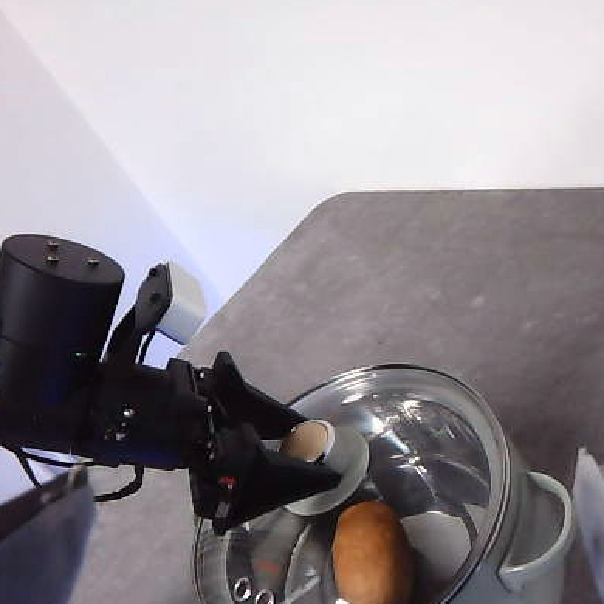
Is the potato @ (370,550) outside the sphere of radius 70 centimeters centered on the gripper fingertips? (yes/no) no
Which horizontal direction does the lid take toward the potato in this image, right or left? right
